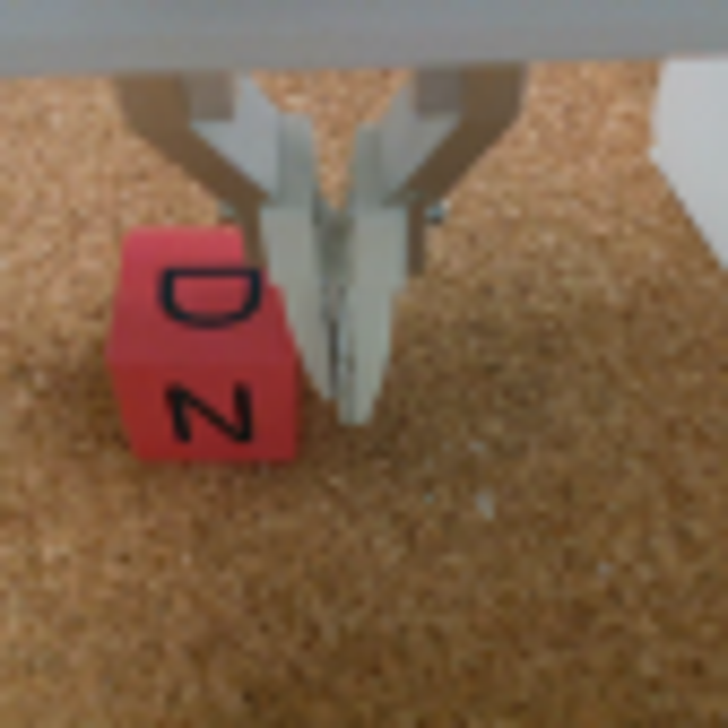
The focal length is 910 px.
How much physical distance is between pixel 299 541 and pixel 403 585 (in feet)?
0.07

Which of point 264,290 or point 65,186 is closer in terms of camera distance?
point 264,290

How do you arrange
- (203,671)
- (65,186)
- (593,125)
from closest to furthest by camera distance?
(203,671)
(65,186)
(593,125)

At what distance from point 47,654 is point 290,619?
4.5 cm

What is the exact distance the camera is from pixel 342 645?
174 millimetres

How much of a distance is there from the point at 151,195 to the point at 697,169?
0.14m

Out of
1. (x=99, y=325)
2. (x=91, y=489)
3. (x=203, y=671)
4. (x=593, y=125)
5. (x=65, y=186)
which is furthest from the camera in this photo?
(x=593, y=125)

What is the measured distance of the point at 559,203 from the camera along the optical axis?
0.25m

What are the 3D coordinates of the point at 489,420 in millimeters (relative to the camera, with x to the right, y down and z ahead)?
(27, 13, 207)

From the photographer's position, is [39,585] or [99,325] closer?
[39,585]

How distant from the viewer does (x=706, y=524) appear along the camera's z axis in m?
0.20

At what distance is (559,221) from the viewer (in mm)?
248

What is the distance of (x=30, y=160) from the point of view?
0.25 meters

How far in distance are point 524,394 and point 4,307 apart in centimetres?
12.4

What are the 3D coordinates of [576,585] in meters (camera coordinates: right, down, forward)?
(0.041, 0.044, 0.185)

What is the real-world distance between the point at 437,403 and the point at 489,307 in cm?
3.3

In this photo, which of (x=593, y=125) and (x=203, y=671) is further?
(x=593, y=125)

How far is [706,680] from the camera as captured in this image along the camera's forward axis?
175mm

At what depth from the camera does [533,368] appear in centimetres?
21.7

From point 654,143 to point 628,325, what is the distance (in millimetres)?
67

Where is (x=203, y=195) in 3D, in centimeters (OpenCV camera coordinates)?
(-4.5, -4.6, 24.5)

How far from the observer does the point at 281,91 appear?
0.27m

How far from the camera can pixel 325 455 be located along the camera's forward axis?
0.20 metres
